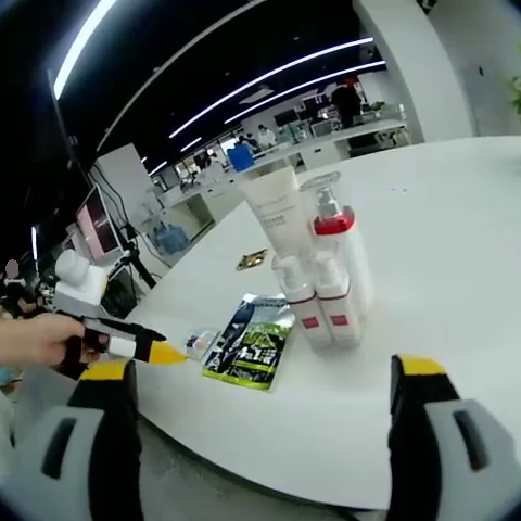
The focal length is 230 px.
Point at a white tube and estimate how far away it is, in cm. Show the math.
Location: (272, 195)
Opposite edges: (259, 221), (303, 207)
Size in the image = √((303 − 259)² + (221 − 207)²) = 46 px
True size ≈ 4.6 cm
Distance from the camera = focal length × true size ÷ size in the image = 230 × 4.6 ÷ 46 = 23.0 cm
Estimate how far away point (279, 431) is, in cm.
17.1
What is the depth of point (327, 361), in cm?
22.0
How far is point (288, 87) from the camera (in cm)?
398.2
